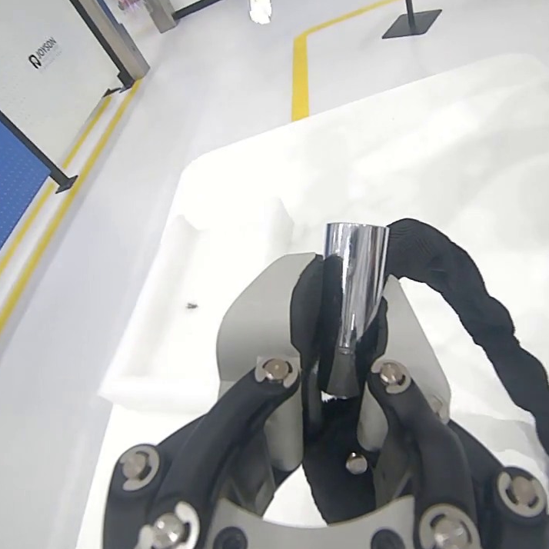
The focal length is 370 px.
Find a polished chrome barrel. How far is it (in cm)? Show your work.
Location: (354, 254)
Edge pixels: (345, 396), (357, 224)
Apparent size = sqrt((357 - 345)^2 + (396 - 224)^2) = 172 px
Physical size ≈ 4.9 cm
Depth = focal length * physical size / apparent size = 370 * 4.9 / 172 = 10.5 cm
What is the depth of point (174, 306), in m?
0.447
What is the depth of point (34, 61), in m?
2.409
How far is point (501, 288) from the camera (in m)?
0.337
